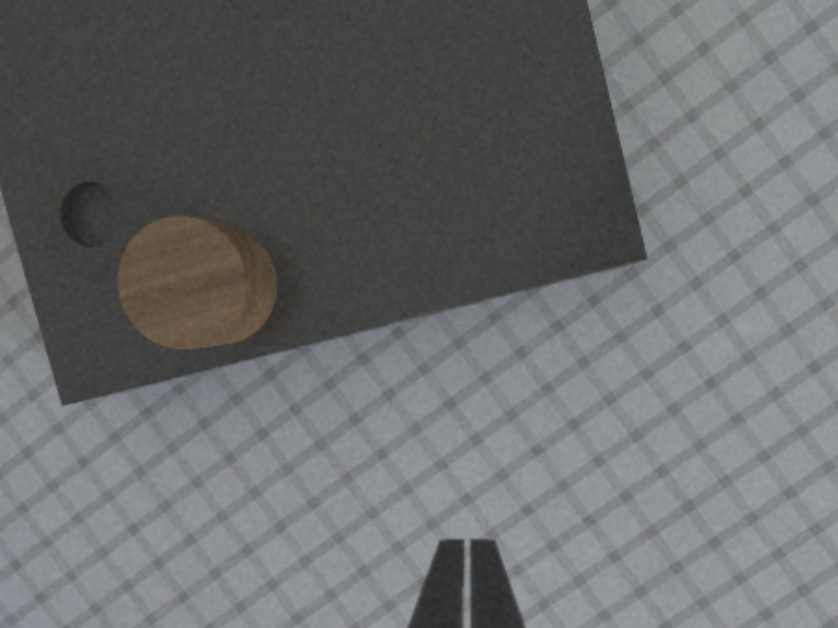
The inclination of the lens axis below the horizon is 80 deg.
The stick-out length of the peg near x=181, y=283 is 2.5 centimeters.
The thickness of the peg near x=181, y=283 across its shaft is 3.9 centimeters.
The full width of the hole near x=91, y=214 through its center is 2.2 centimeters.
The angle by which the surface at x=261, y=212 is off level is 0 deg.
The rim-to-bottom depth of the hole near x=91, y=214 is 0.6 centimeters.
